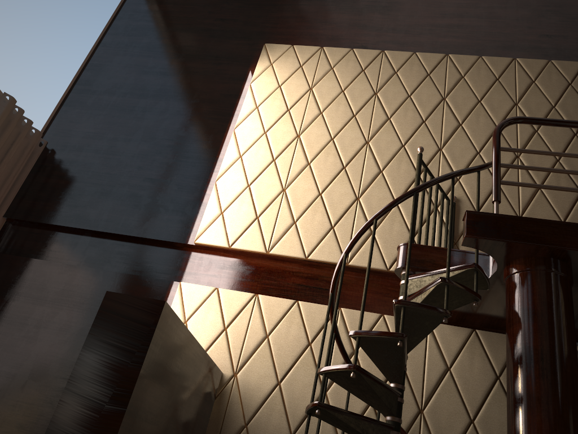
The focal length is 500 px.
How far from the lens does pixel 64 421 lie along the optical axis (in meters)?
2.07

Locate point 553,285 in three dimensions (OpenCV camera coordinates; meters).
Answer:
(1.30, 0.34, 2.45)

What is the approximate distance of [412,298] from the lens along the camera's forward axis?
275 cm

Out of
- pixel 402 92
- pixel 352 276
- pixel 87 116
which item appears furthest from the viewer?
pixel 87 116

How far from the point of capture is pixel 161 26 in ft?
18.0

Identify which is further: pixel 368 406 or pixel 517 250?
pixel 368 406

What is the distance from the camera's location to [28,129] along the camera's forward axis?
444cm

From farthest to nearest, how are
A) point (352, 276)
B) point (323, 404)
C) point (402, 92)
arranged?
point (402, 92)
point (352, 276)
point (323, 404)

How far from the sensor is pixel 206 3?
563 cm

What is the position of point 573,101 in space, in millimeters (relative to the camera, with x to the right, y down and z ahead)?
(2432, -988, 4283)

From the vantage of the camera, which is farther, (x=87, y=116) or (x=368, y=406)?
(x=87, y=116)

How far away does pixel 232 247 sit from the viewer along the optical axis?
3858 mm

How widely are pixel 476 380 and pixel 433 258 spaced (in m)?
0.87

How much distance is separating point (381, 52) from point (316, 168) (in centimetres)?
153

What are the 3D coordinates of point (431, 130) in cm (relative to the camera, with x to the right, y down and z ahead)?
(122, -73, 427)

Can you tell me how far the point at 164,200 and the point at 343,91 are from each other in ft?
6.26

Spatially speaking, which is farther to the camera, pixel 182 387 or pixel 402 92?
pixel 402 92

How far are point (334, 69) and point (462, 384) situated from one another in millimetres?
3037

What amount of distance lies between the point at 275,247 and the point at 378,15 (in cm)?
290

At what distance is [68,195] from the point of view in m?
4.34

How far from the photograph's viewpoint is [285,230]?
12.8ft

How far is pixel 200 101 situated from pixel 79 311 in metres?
2.21

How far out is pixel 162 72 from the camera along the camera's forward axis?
5.07 m
